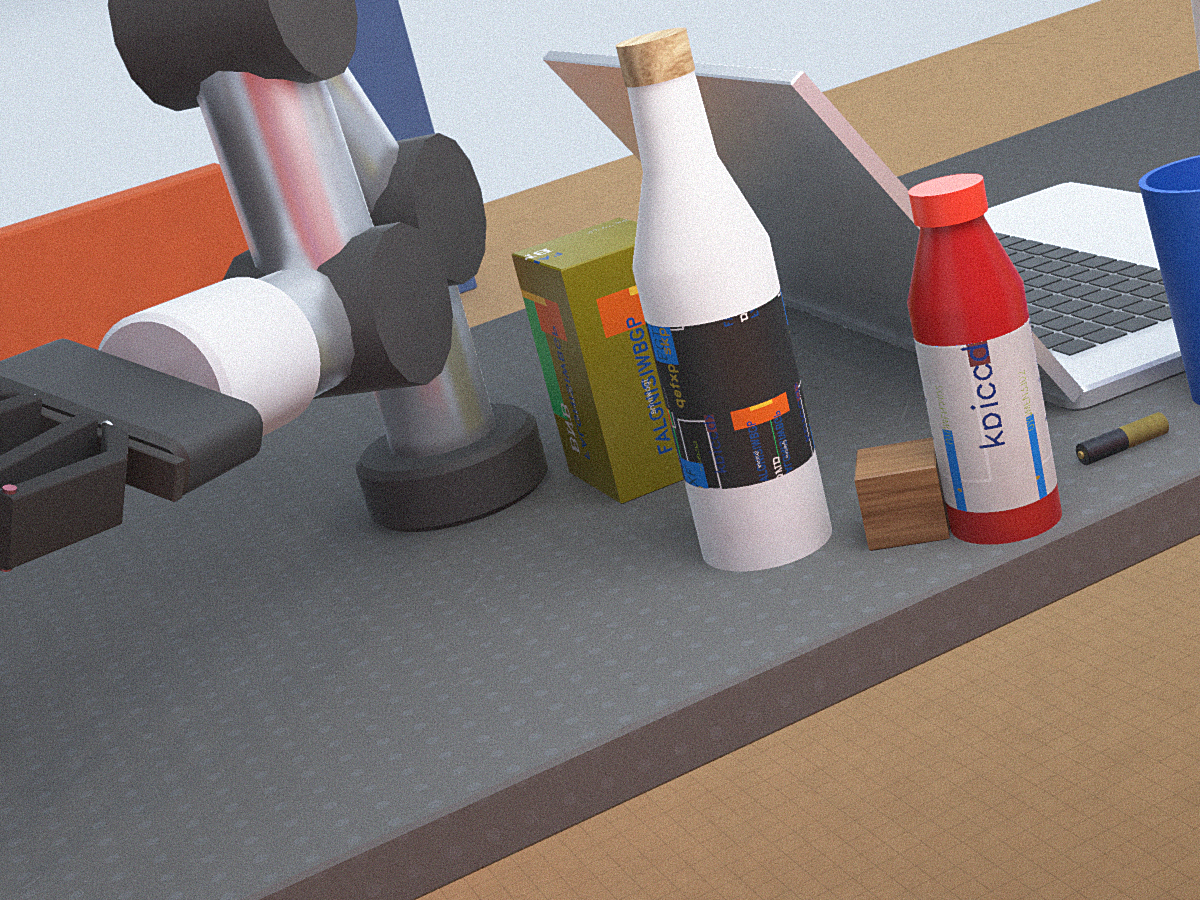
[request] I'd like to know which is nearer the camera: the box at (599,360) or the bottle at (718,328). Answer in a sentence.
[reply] Pretty sure it's the bottle.
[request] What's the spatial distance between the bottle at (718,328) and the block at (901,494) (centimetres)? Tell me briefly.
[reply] Around 10.6cm, point to point.
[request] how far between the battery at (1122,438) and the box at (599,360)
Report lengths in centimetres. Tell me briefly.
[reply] Estimated: 24.9cm.
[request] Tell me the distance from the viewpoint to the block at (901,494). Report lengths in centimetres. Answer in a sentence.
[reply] I'd say 74.2cm.
